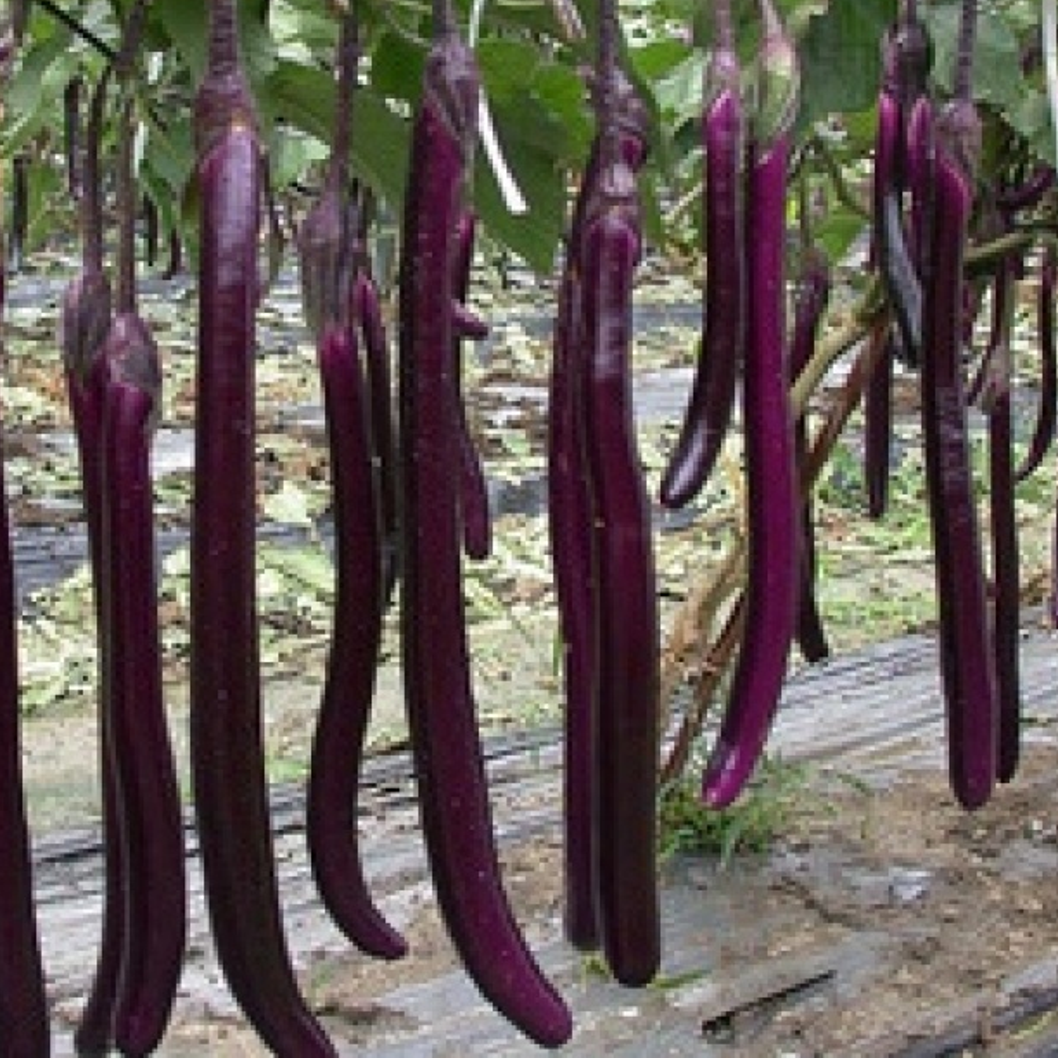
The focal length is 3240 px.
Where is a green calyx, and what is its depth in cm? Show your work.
Location: (775, 90)
Endpoints: (770, 142), (782, 35)
Size in the image = sqrt((782 - 770)^2 + (142 - 35)^2) = 108 px
True size: about 4.4 cm
Distance = focal length * true size / size in the image = 3240 * 4.4 / 108 = 132.0 cm
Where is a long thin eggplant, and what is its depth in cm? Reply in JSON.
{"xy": [621, 552], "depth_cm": 124.2}
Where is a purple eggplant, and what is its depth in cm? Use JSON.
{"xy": [443, 566], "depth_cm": 121.1}
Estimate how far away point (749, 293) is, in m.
1.302
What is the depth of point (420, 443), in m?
1.206
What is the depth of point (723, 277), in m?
1.302
